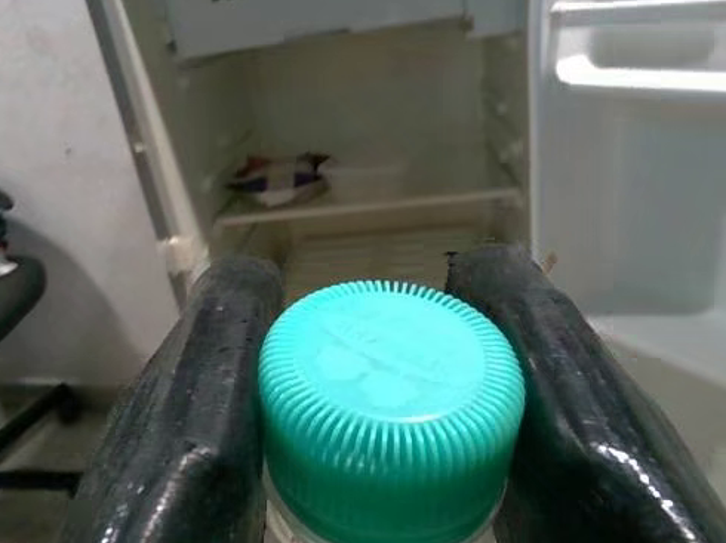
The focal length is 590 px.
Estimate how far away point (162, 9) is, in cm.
67.9
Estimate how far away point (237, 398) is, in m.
0.064
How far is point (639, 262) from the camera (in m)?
0.495
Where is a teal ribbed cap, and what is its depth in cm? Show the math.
Pixel: (393, 386)
Endpoints: (265, 420), (519, 420)
Size in the image = 519 - 265 = 254 px
Physical size ≈ 2.8 cm
Depth = focal length × physical size / size in the image = 590 × 2.8 / 254 = 6.5 cm
